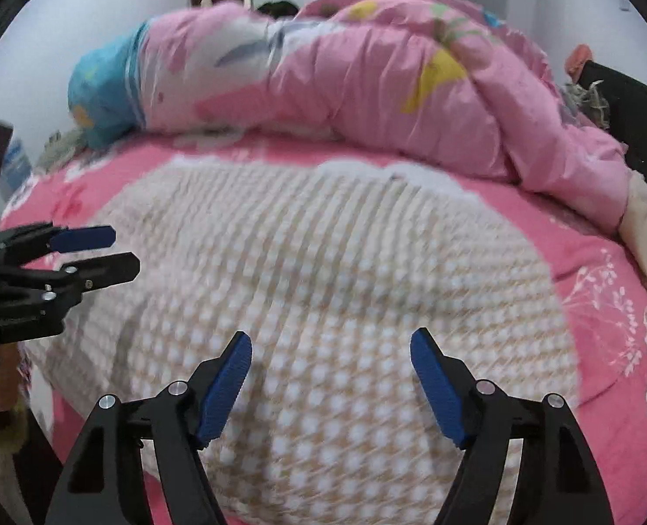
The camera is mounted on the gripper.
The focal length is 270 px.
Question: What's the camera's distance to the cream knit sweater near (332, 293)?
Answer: About 15.3 cm.

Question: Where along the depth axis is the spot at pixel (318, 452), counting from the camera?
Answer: Depth: 10.4 cm.

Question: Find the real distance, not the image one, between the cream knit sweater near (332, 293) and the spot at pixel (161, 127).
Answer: Best guess: 55.5 cm.

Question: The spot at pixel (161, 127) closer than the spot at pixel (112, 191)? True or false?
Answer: false

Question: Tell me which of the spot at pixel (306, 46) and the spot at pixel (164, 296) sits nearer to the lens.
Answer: It looks like the spot at pixel (164, 296) is nearer.

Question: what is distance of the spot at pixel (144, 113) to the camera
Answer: About 43.5 cm from the camera.

